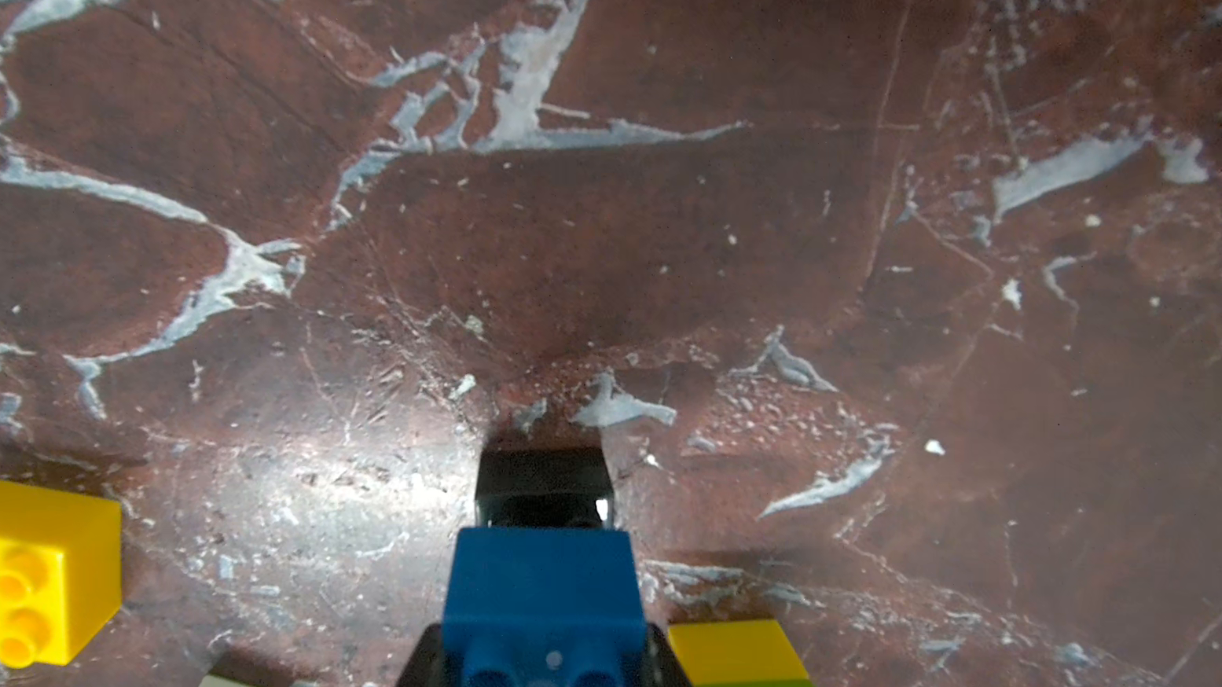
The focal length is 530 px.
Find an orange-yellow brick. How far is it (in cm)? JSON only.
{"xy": [13, 573], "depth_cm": 11.7}
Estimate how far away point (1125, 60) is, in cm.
11.6
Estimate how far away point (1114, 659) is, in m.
0.162
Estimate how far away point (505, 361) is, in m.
0.131
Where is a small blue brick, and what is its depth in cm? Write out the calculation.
Pixel: (543, 622)
Endpoints: (445, 647), (641, 650)
Span in pixels = √((641 - 445)² + (650 - 647)²) = 196 px
Actual span ≈ 3.1 cm
Distance from the camera = focal length · actual span / span in pixels = 530 · 3.1 / 196 = 8.4 cm
